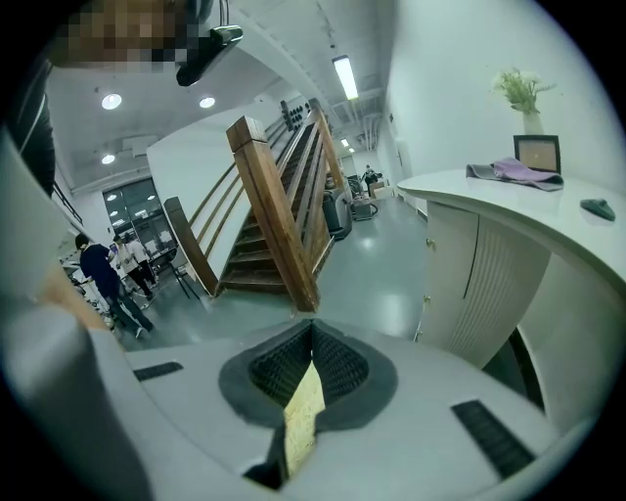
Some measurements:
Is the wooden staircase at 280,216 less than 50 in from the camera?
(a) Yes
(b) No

(a)

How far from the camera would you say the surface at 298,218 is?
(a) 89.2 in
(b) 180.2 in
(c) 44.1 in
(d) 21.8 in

(c)

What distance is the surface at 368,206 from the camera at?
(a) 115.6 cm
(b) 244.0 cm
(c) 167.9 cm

(b)

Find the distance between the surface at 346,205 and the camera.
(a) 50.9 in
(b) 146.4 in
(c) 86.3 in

(c)

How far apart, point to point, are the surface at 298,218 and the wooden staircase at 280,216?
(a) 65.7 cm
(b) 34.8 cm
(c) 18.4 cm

(b)

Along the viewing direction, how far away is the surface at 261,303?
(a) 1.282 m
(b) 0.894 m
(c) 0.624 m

(a)

